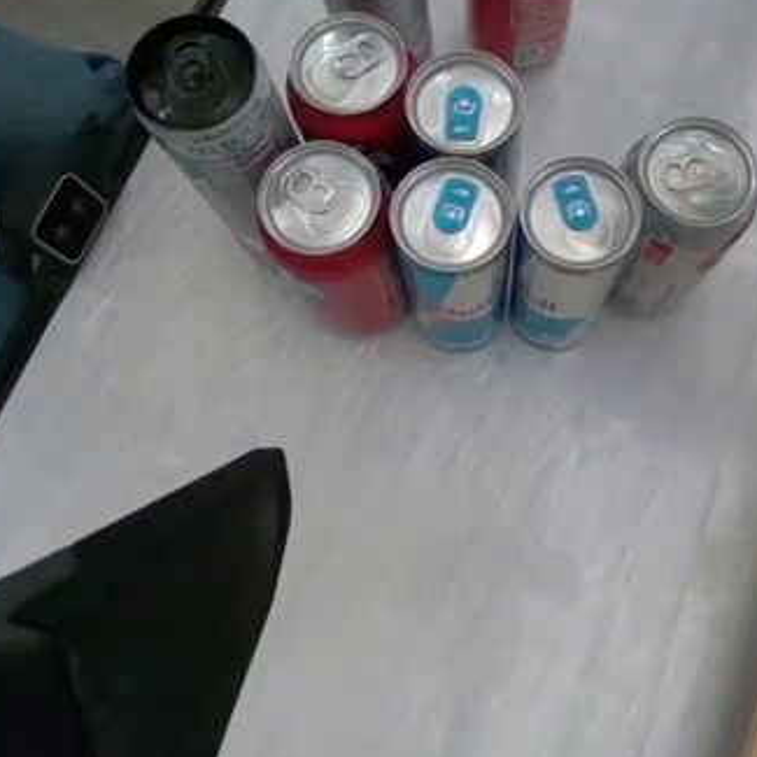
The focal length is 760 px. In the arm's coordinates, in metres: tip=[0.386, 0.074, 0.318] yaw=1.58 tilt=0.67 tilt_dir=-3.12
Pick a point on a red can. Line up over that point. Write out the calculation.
Red can: pixel (322, 215)
Going straight down, the gripper lands at: (510, 580)
Error right in the picture: about -0.083 m
Error up in the picture: about 0.149 m
Picture right, in the arm's axes = (cos(yaw), sin(yaw)) = (cos(1.58), sin(1.58)) = (-0.009, 1.000)
Picture up, in the arm's axes = (-sin(yaw), cos(yaw)) = (-1.000, -0.009)
Move = error right * picture right + error up * picture up = -0.083 * (-0.009, 1.000) + 0.149 * (-1.000, -0.009) = (-0.148, -0.084) m
New position = tip + move = (0.386, 0.074) + (-0.148, -0.084) = (0.238, -0.010) m
Distance to move = sqrt((-0.148)^2 + (-0.084)^2) = 0.170 m
Lined up to begin with (within 0.02 m)? 0.170 >= 0.02, so no
